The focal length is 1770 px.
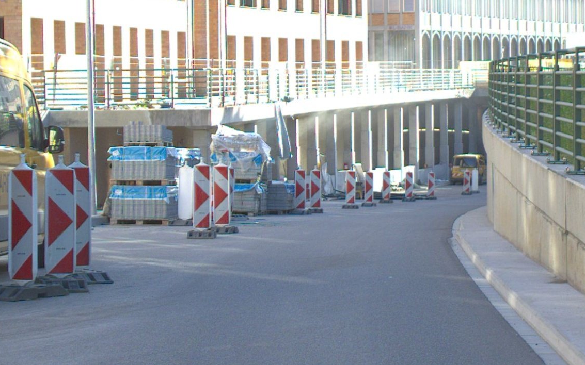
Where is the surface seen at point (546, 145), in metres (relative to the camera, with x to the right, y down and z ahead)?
(3.30, -0.47, 23.00)

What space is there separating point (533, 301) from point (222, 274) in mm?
4993

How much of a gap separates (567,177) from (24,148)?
547cm

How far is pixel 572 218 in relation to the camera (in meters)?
17.3

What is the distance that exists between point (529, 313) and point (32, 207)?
4.62 m

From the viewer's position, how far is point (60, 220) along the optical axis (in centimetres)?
1673

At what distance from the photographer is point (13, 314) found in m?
14.6

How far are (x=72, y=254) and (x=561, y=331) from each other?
588cm

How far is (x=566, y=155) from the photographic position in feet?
68.5

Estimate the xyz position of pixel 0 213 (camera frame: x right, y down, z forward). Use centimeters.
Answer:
(-273, 29, 1650)

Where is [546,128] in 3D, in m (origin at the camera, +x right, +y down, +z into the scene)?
(3.29, -0.69, 22.89)

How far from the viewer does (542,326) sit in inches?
553

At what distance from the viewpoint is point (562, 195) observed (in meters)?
18.2

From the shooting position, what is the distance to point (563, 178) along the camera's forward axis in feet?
59.8

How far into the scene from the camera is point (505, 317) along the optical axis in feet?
47.7

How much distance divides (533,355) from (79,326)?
3720mm

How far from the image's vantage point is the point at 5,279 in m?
18.3

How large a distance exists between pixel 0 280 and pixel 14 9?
49.4 metres
